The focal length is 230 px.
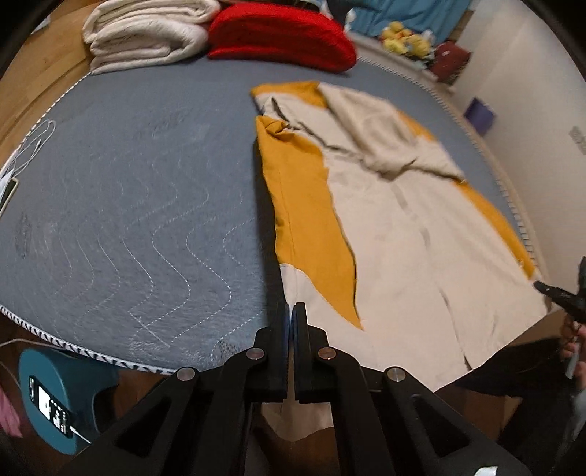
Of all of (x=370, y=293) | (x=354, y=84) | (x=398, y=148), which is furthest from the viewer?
(x=354, y=84)

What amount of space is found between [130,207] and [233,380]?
1.056ft

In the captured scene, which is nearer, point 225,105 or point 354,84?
point 225,105

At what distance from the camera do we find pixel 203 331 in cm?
22.9

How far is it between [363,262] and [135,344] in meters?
0.314

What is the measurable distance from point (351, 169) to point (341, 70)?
662 millimetres

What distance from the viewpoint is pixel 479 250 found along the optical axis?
0.382 metres

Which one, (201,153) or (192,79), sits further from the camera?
(192,79)

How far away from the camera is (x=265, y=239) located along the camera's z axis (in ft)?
0.980

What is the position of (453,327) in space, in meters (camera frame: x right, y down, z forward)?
(0.266, 0.132, 0.286)

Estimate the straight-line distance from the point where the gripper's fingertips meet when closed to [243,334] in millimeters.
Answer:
138

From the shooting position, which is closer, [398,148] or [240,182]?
[240,182]

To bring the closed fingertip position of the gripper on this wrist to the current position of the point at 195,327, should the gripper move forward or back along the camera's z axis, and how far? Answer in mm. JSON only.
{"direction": "forward", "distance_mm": 98}

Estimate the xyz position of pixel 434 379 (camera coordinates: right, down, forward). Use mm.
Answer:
(207, 191, 237)

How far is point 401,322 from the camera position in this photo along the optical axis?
0.276 metres

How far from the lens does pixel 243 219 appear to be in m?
0.304

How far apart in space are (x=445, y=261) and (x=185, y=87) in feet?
2.465

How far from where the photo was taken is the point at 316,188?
32.8cm

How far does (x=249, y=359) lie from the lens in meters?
0.073

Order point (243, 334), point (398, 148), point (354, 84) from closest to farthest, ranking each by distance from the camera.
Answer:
point (243, 334), point (398, 148), point (354, 84)

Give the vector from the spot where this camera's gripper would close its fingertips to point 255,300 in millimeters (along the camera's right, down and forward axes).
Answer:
(-43, 27, 129)

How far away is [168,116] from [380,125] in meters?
0.480

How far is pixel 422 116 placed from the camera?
0.721m

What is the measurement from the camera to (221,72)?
52.8 cm

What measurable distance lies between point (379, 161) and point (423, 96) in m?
1.080

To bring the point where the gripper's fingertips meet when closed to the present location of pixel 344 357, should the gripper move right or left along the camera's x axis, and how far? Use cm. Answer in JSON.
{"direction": "right", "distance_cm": 1.9}

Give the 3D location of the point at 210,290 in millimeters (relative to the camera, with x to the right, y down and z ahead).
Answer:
(-97, 50, 252)
